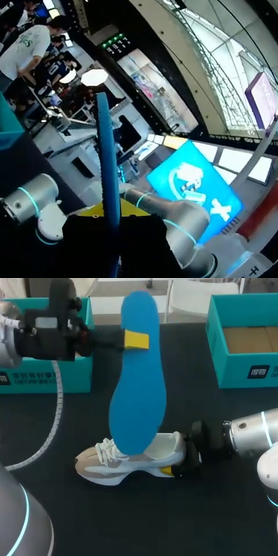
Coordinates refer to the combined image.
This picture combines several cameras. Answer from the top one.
Operator: How far would I have to move to get from point <120, 91> to point <126, 168> in a straight line?
A) 3.18 m
B) 0.75 m
C) 1.97 m
D) 1.22 m
Robot: A) 3.18 m
Operator: How far would I have to move to get from point <6, 154> to point <212, 61> in a straight line?
A) 10.19 m
B) 5.77 m
Robot: B) 5.77 m
Operator: How far would I have to move to get from point <85, 66> to point <19, 68> in a straight line?
A) 2.51 m
B) 1.22 m
C) 5.17 m
D) 10.64 m
Robot: C) 5.17 m
